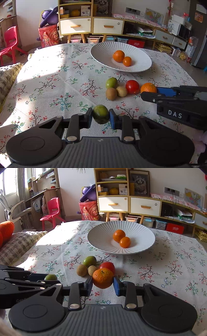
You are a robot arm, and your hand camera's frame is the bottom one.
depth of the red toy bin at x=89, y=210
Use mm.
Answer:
Maybe 1173 millimeters.
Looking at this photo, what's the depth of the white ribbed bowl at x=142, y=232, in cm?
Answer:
It's 30.6 centimeters away.
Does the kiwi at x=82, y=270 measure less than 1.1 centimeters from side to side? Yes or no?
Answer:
No
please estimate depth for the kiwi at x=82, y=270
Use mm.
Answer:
Depth: 215 millimeters.
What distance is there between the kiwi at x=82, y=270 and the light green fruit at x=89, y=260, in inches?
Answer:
My estimate is 1.2 inches.
